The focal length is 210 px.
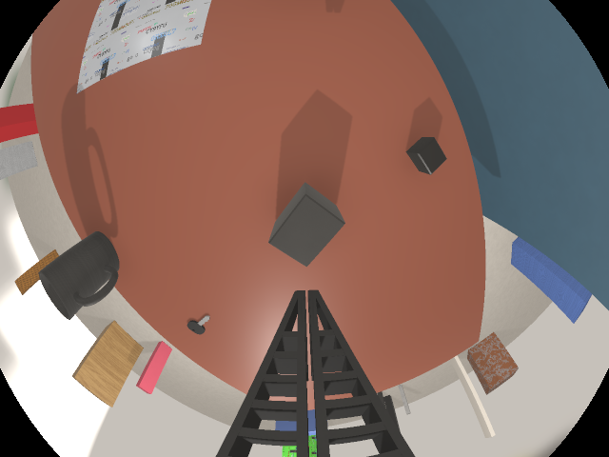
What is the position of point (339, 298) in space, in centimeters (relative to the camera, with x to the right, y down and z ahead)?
(3.9, 7.8, 22.0)

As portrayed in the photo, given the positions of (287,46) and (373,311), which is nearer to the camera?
(287,46)

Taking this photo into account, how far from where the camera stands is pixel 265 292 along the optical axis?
21.6cm

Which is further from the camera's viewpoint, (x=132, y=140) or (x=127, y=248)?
(x=127, y=248)

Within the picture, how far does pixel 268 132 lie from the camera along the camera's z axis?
154mm

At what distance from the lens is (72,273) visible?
0.123m

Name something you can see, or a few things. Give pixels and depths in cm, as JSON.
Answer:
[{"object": "mug", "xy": [85, 273], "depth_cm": 14.0}, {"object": "block", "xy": [306, 225], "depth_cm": 13.9}, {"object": "key", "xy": [198, 325], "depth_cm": 23.9}]

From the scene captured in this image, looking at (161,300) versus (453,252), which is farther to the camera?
(161,300)

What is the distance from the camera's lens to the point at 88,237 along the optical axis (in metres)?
0.168

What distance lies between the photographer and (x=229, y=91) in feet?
0.453

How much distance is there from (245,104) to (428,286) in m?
0.274

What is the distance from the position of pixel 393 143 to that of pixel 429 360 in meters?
0.398

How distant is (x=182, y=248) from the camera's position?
195 millimetres

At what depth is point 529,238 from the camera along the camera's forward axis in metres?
0.352

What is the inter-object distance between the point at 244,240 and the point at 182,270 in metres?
0.092

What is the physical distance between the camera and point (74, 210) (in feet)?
0.568

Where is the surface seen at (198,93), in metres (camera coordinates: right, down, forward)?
(-0.091, -0.116, 0.137)

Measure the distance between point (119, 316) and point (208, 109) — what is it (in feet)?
9.166
